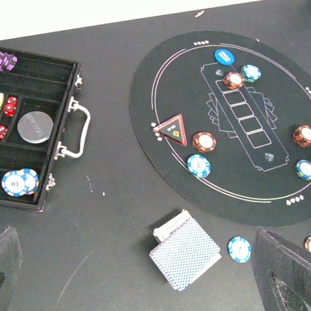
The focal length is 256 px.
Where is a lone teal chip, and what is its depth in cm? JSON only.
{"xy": [240, 249], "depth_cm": 41.8}
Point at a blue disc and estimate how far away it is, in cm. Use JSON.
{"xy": [224, 56], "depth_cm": 60.2}
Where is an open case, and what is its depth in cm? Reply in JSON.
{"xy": [65, 84], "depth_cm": 47.5}
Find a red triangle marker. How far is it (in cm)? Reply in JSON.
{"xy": [175, 129], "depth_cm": 49.5}
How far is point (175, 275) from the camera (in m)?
0.356
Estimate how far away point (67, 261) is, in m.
0.377
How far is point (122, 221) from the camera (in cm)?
41.3
